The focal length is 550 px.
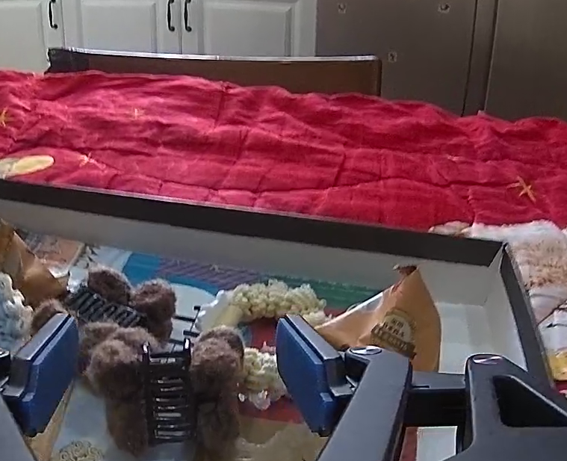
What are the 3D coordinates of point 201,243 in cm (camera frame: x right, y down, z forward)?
(-4.3, 0.7, 29.5)

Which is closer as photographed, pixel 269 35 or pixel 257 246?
pixel 257 246

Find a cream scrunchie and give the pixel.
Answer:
(269,302)

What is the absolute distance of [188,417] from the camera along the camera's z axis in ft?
0.61

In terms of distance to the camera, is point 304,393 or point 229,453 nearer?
point 304,393

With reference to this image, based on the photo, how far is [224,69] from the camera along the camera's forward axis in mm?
726

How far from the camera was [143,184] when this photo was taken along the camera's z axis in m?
0.39

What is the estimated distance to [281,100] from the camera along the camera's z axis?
53.1cm

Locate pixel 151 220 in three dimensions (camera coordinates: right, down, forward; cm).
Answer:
(-7.1, -0.6, 29.6)

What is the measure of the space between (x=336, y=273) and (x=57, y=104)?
35.8 cm

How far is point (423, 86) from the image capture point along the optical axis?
1324mm

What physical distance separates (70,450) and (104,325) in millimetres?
52

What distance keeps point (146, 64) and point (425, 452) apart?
64.0cm

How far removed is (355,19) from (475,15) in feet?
0.98

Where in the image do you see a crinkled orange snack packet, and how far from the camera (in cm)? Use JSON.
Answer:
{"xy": [388, 329], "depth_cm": 21.1}

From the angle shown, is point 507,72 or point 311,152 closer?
point 311,152

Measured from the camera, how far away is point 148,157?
428 mm

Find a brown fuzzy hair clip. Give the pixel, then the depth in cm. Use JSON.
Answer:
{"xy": [168, 385], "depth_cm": 18.5}

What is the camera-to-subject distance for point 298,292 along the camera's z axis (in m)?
0.26

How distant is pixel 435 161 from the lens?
44.6 centimetres
